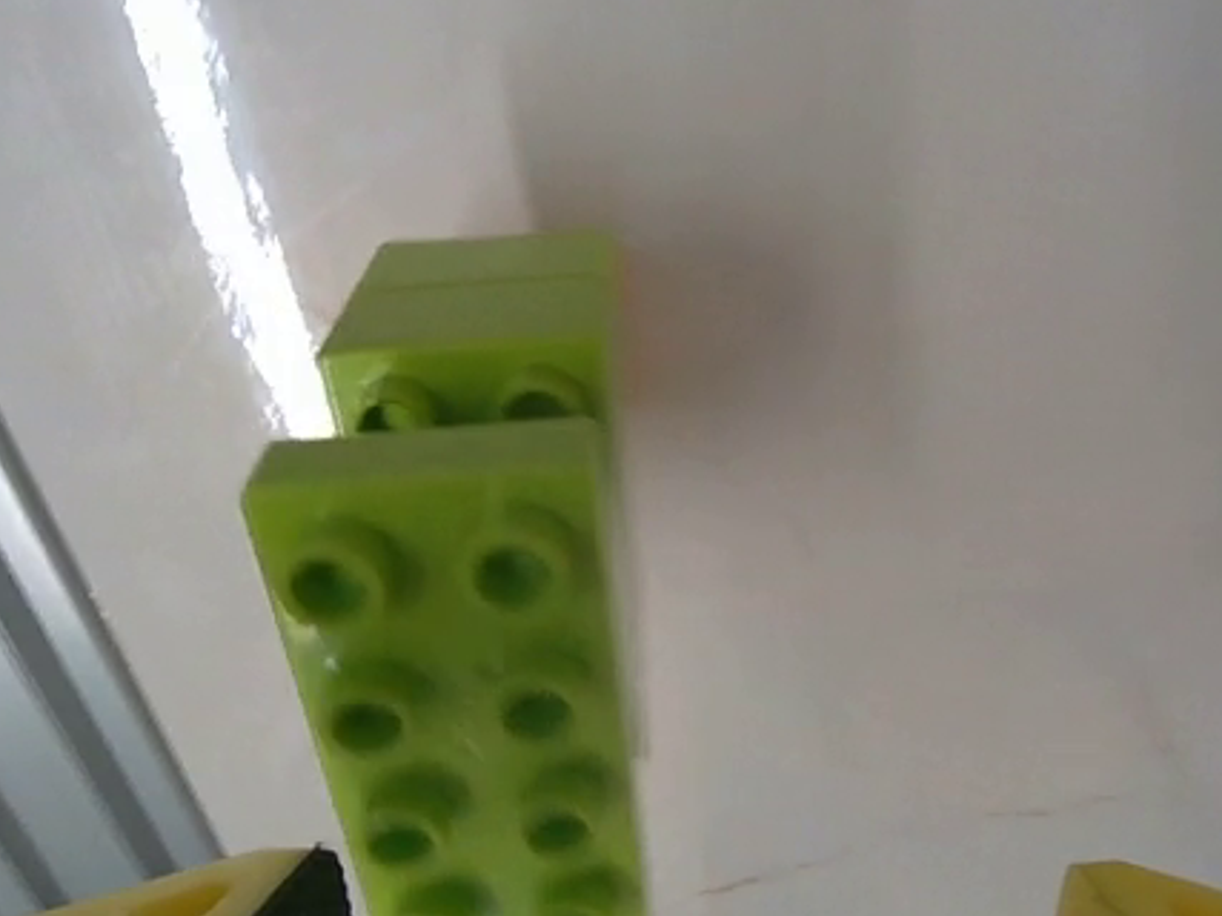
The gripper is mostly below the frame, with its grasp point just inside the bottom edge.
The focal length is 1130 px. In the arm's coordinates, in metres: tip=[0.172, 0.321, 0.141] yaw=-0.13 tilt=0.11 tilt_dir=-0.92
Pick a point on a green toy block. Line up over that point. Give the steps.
Green toy block: at (436, 571)
Spot straight below the gripper: (641, 319)
Error right in the image ~ -0.023 m
Error up in the image ~ 0.018 m, after correcting for the viewing angle (in raw pixels, the point is below the landing spot)
Image right, in the arm's axes = (cos(yaw), sin(yaw)) = (cos(-0.13), sin(-0.13)) = (0.992, -0.130)
Image up, in the arm's axes = (-sin(yaw), cos(yaw)) = (0.130, 0.992)
Move = error right * image right + error up * image up = -0.023 * (0.992, -0.130) + 0.018 * (0.130, 0.992) = (-0.020, 0.021) m
Target = tip + move = (0.172, 0.321) + (-0.020, 0.021) = (0.152, 0.342) m
Distance to move = sqrt((-0.020)**2 + 0.021**2) = 0.029 m
Lined up to begin with (within 0.02 m)? 0.029 >= 0.02, so no
